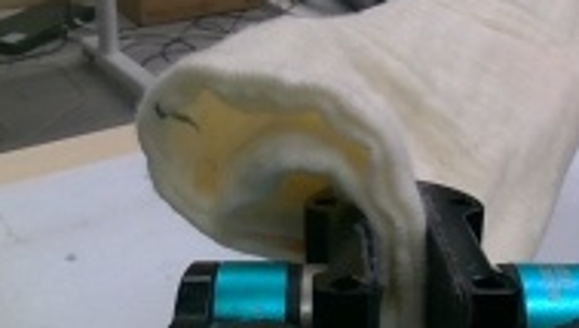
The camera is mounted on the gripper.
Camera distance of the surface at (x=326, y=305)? About 7.7 cm
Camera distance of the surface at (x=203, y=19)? About 260.5 cm
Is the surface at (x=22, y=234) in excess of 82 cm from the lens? No
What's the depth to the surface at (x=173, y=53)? About 229.5 cm
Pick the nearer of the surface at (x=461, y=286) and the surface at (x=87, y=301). The surface at (x=461, y=286)
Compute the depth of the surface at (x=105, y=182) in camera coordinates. About 45.4 cm
